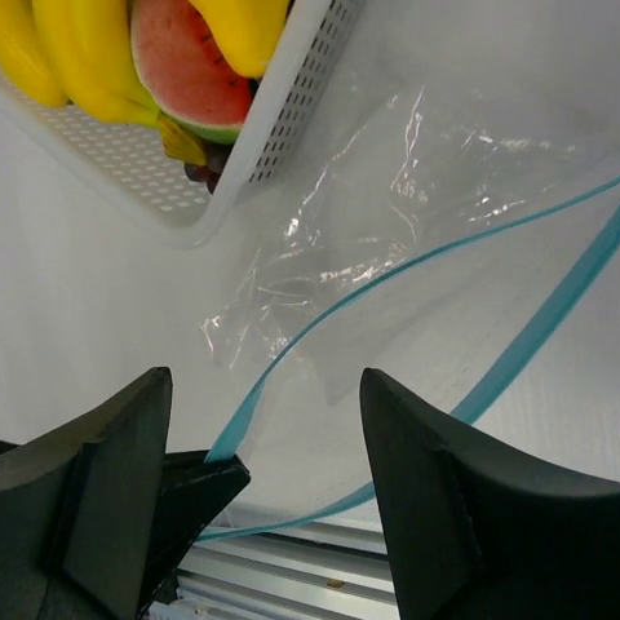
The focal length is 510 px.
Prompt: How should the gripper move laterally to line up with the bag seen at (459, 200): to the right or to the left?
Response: right

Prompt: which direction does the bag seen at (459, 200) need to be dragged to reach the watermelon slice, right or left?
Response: left

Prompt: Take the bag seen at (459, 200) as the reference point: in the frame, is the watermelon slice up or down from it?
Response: up

